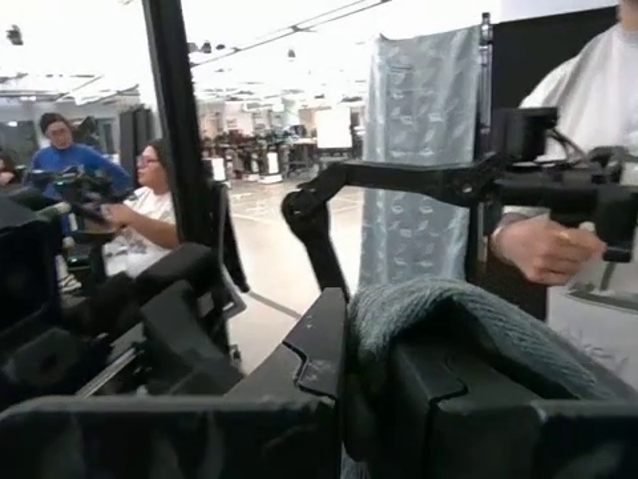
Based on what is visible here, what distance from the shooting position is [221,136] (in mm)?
5141

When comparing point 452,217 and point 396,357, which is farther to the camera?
point 452,217

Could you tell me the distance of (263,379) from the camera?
0.06 meters

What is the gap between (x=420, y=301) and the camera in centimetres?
8.2

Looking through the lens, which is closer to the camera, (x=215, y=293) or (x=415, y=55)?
(x=215, y=293)

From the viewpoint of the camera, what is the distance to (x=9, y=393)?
0.16 metres

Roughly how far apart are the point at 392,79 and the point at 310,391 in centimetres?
221.8

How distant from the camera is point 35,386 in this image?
16.2 centimetres

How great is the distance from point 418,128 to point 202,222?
183.1 cm

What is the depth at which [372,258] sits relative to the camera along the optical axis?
2.59 m

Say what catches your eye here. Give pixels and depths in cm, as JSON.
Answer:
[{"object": "hat", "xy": [410, 305], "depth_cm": 8.2}]

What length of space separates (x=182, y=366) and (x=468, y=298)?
0.423ft

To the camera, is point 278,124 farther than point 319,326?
Yes

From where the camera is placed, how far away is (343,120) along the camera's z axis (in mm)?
5214

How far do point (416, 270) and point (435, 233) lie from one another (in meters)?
0.24

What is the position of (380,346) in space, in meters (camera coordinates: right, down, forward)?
(0.012, 0.020, 0.082)

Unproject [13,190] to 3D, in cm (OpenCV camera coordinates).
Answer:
(-12.2, -1.9, 17.1)

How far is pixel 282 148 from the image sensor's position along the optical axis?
5281 mm
